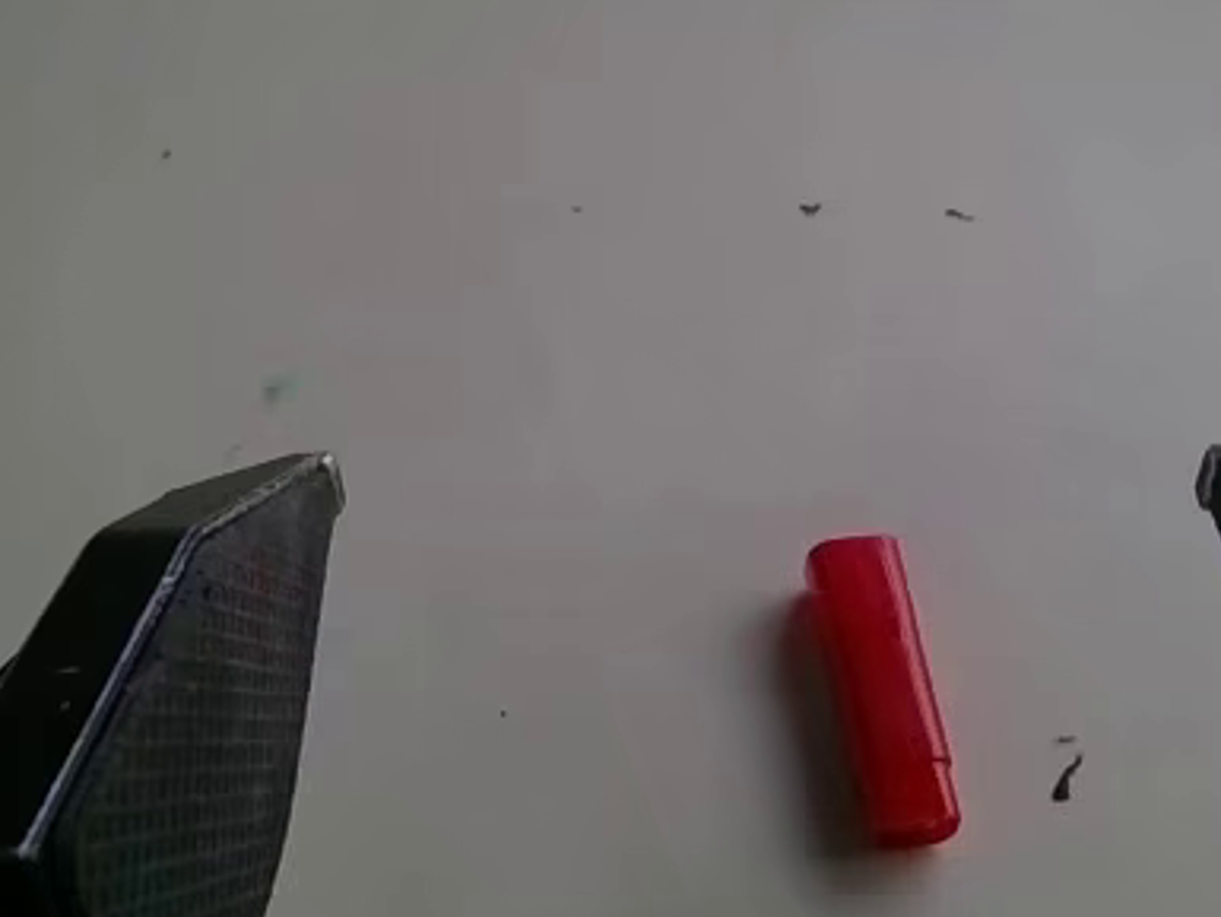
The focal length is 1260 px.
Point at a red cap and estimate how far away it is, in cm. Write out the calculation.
Location: (867, 626)
Endpoints: (845, 540), (920, 845)
Size in the image = √((920 − 845)² + (845 − 540)²) = 314 px
Physical size ≈ 3.4 cm
Distance from the camera = focal length × physical size / size in the image = 1260 × 3.4 / 314 = 13.6 cm
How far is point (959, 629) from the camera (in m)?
0.139
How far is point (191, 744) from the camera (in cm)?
7.1
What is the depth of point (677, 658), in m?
0.140
